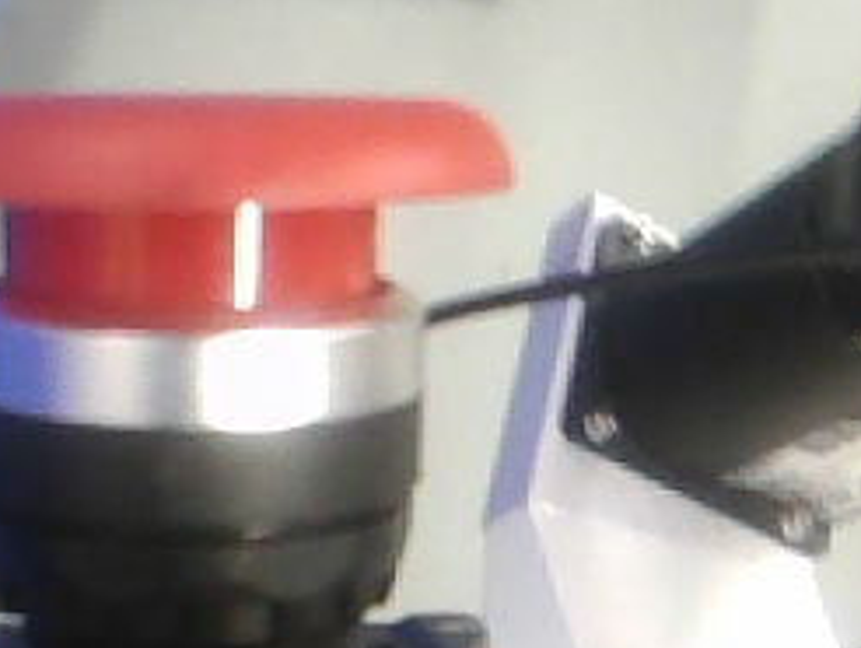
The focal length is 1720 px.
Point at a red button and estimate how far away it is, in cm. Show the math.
Position in the image: (159, 211)
Edge pixels: (190, 99), (190, 327)
Apparent size = 327 − 99 = 228 px
Physical size ≈ 1.3 cm
Depth = focal length × physical size / apparent size = 1720 × 1.3 / 228 = 9.8 cm
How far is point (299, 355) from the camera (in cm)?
9.7
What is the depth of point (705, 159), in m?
1.548
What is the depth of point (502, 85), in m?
1.472
